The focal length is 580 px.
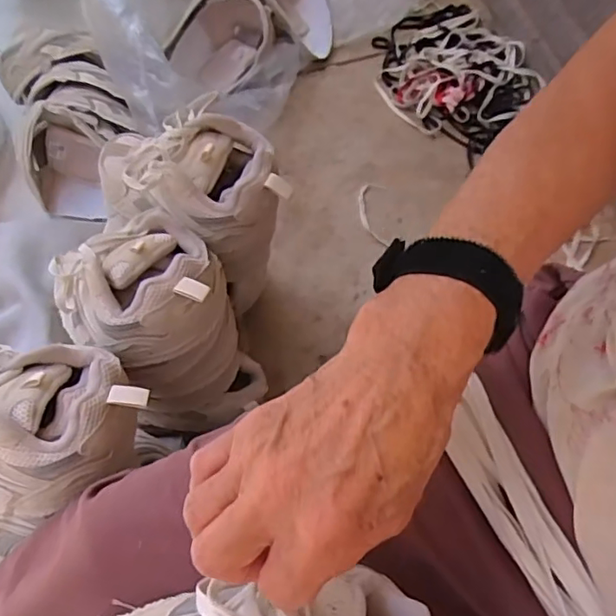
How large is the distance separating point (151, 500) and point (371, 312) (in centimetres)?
17.5

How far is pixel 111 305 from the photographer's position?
19.42 inches

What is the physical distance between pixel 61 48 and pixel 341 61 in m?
0.50

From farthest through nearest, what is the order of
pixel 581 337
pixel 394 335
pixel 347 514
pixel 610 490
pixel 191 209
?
pixel 191 209 → pixel 581 337 → pixel 610 490 → pixel 394 335 → pixel 347 514

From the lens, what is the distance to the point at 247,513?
222 mm

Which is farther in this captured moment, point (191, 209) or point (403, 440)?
point (191, 209)

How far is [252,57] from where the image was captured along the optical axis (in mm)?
1057

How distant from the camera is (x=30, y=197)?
3.086ft

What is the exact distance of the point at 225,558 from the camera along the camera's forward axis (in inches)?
8.86

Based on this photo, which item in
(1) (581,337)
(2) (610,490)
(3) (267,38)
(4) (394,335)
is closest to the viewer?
(4) (394,335)

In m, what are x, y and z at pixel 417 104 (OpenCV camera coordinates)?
(0.189, -0.353, 1.046)

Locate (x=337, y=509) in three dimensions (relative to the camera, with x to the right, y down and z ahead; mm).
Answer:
(11, 75, 213)

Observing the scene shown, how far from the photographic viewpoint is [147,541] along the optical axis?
309 millimetres

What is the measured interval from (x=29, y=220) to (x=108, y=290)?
50.9 centimetres

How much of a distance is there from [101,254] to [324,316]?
1.171ft

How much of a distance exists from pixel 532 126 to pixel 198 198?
1.133 feet

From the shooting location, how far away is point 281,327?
0.80 meters

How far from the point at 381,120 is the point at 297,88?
16.5 cm

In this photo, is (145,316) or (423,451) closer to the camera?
(423,451)

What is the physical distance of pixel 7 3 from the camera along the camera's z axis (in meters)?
1.26

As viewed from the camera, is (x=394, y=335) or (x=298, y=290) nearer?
(x=394, y=335)

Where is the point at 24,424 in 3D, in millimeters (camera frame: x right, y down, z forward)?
(-209, 86, 420)

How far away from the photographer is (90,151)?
0.88m
